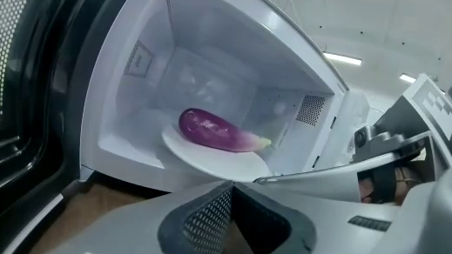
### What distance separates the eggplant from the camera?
16.2 cm

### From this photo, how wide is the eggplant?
3.9 cm

